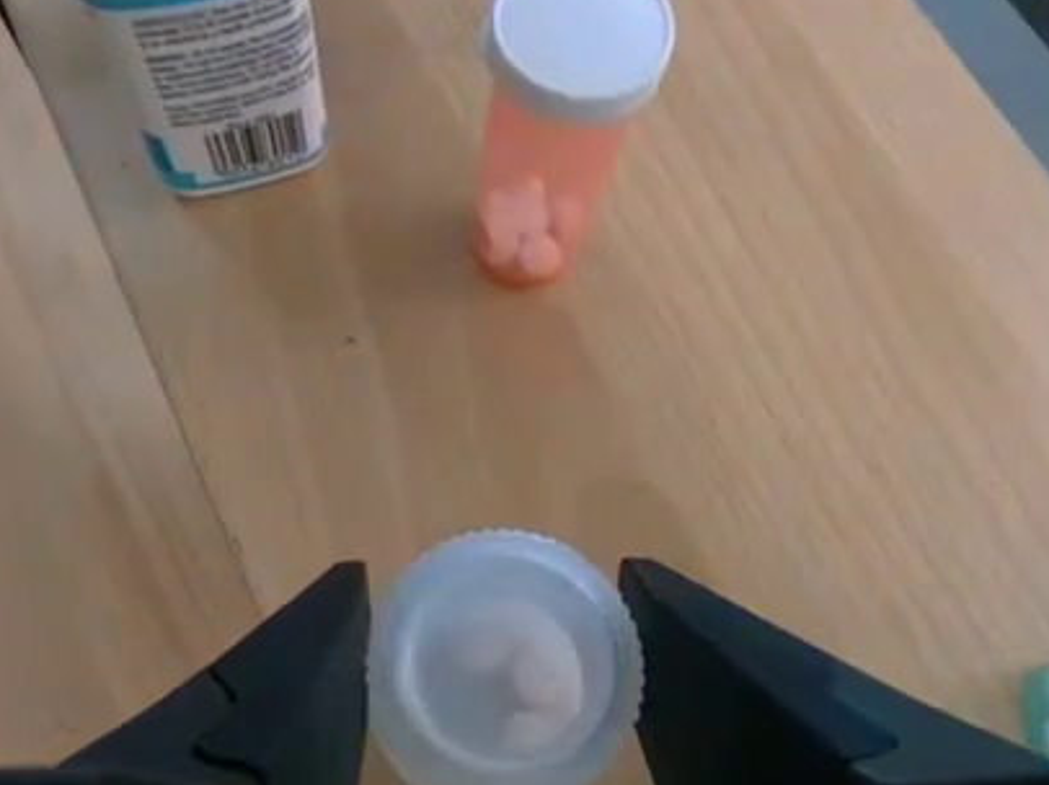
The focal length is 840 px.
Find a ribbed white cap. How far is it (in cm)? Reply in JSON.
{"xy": [580, 37], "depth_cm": 11.7}
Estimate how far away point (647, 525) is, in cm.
15.9
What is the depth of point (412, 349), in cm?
16.6
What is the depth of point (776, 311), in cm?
17.1
